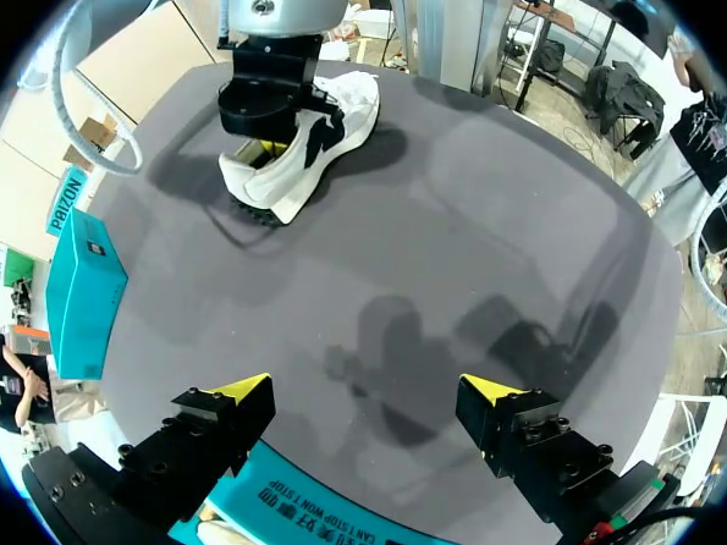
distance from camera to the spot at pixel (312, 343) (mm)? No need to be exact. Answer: approximately 292 mm
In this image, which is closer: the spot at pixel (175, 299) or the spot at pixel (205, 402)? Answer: the spot at pixel (205, 402)
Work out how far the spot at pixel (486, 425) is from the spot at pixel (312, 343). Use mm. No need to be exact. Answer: approximately 243 mm
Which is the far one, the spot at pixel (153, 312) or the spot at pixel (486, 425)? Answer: the spot at pixel (153, 312)
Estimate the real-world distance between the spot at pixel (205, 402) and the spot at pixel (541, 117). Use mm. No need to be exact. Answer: approximately 1989 mm
